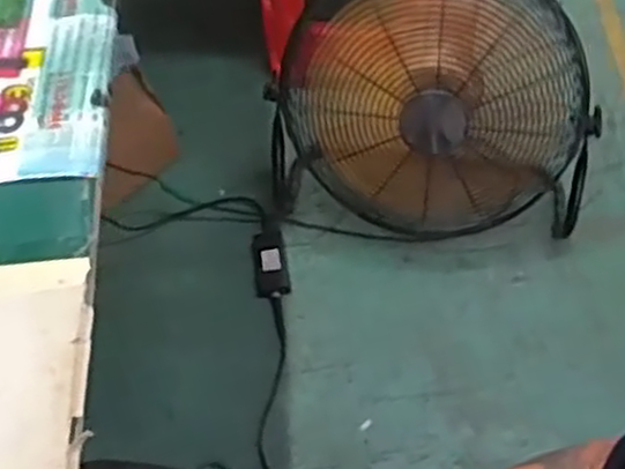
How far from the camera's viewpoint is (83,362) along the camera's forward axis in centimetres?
61.5

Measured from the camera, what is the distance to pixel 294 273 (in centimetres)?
155.3

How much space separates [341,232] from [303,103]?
0.969 feet

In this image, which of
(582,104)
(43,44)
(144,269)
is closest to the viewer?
(43,44)

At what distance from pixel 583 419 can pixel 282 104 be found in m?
0.83

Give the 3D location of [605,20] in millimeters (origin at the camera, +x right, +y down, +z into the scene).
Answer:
(746, -547, 1869)

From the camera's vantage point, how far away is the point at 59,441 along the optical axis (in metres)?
0.59

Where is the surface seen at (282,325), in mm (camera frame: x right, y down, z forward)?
(-48, 175, 1520)

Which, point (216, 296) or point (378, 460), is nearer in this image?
point (378, 460)

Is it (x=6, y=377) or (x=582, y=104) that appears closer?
(x=6, y=377)

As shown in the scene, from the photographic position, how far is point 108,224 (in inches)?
58.60

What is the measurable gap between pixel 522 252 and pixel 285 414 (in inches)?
22.41

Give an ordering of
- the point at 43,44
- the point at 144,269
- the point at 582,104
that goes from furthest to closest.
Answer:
1. the point at 144,269
2. the point at 582,104
3. the point at 43,44

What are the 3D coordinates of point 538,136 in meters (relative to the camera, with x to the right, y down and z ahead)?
(0.418, -0.180, 1.372)

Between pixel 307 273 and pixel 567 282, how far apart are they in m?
0.52

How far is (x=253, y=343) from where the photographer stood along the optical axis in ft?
4.92

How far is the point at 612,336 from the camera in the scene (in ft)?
4.75

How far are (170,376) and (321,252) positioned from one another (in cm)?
35.8

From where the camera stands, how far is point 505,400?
1.47 m

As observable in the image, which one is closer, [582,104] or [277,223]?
[582,104]

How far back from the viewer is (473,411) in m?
1.38

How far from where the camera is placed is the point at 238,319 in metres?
1.52

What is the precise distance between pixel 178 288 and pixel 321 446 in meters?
0.41
